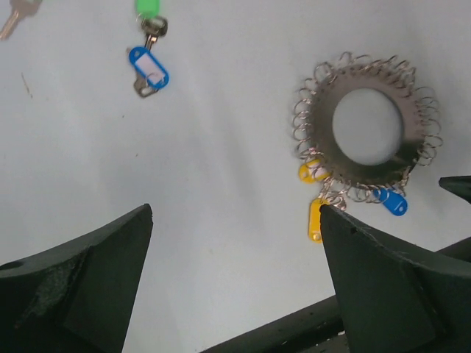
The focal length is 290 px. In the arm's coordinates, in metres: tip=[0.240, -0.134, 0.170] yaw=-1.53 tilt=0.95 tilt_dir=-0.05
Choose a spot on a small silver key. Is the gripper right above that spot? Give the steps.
Small silver key: at (20, 11)
Where the gripper would land: (218, 205)
Gap right in the image: about -0.198 m
Gap up in the image: about 0.194 m
Image right, in the arm's axes = (cos(yaw), sin(yaw)) = (cos(-1.53), sin(-1.53)) = (0.041, -0.999)
Image up, in the arm's axes = (-sin(yaw), cos(yaw)) = (0.999, 0.041)
Move = gap right * image right + gap up * image up = -0.198 * (0.041, -0.999) + 0.194 * (0.999, 0.041) = (0.186, 0.206) m
New position = tip + move = (0.240, -0.134) + (0.186, 0.206) = (0.426, 0.072) m
Distance to move = sqrt(0.186^2 + 0.206^2) = 0.278 m
Lined up (within 0.02 m)? 0.278 >= 0.02, so no
